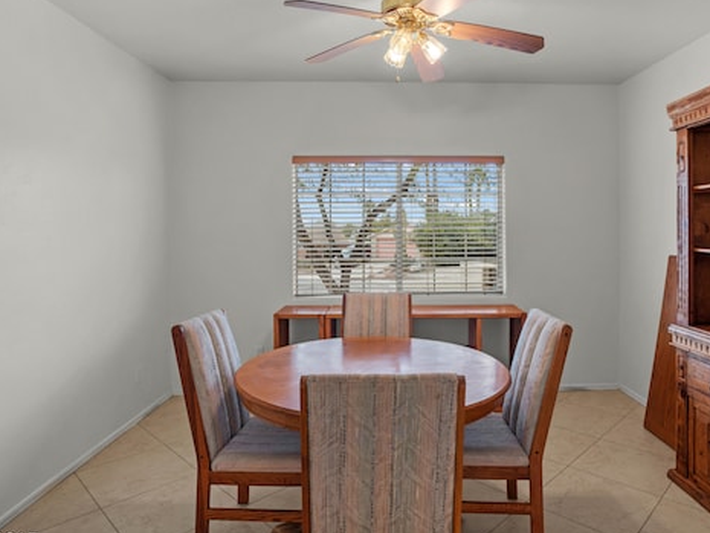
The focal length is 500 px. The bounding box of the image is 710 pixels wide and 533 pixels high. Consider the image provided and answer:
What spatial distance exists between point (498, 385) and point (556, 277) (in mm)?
2331

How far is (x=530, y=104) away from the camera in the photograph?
152 inches

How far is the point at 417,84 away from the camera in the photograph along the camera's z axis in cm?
388

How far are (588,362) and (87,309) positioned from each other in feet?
11.9

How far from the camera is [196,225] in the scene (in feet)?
13.2

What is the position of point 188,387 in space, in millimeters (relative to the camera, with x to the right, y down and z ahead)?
(-632, 460, 1990)

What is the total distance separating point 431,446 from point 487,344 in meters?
2.69

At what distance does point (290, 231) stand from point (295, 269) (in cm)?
31

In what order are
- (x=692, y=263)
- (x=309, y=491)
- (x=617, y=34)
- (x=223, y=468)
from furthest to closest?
(x=617, y=34)
(x=692, y=263)
(x=223, y=468)
(x=309, y=491)

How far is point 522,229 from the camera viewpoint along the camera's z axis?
3.92 meters

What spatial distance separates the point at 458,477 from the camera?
1.43 metres

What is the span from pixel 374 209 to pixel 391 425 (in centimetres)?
280

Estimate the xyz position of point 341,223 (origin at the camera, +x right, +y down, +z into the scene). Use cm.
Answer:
(-10, -35, 405)

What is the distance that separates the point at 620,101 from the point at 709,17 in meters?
1.26

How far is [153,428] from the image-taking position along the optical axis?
138 inches

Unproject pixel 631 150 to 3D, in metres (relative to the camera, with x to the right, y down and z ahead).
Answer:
(2.15, -0.90, 3.66)

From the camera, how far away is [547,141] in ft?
12.7

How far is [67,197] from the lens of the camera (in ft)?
9.33

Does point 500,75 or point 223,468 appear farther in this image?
point 500,75

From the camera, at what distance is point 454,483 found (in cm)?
143

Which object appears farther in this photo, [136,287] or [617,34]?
[136,287]

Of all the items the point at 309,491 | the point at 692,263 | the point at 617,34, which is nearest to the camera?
the point at 309,491

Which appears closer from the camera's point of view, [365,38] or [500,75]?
[365,38]
